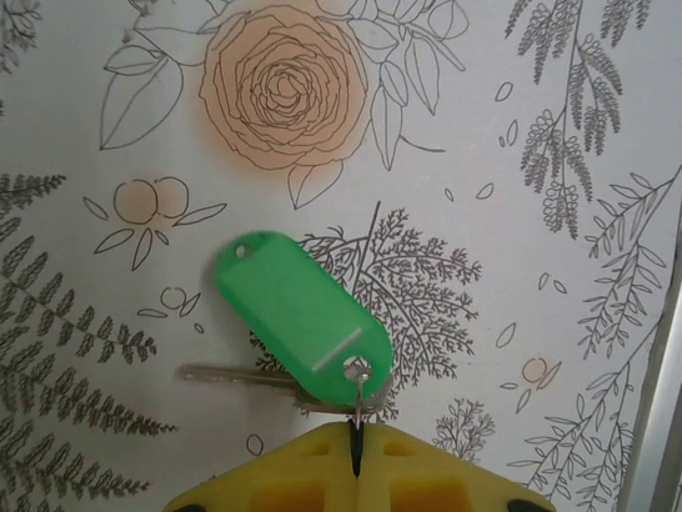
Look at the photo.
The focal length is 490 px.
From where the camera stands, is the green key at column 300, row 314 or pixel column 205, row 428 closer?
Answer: The green key at column 300, row 314
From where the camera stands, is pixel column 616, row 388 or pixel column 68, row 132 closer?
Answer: Pixel column 68, row 132
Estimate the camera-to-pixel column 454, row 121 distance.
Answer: ~12.1 cm
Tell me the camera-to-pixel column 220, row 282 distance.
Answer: ~11.2 cm
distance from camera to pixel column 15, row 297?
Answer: ~11.6 cm
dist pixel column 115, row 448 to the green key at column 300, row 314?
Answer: ~6.5 cm
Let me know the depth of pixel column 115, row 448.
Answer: ~12.5 cm
